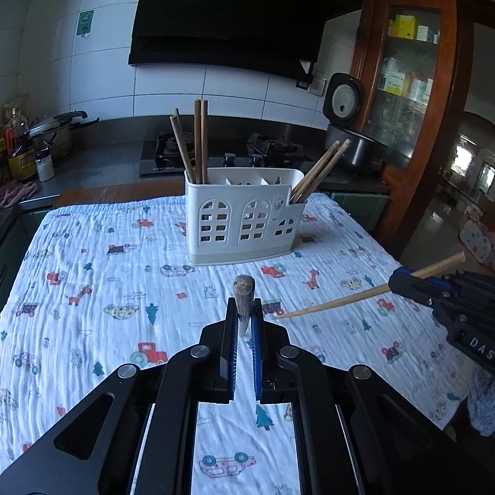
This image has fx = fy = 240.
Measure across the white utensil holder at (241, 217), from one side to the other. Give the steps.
True size ≈ 15.5 cm
Edge pixels: (244, 167), (246, 261)
Size in pixels = √((246 - 244)² + (261 - 167)²) = 94 px
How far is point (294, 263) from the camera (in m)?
0.414
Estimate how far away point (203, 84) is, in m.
0.904
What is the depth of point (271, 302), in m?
0.335
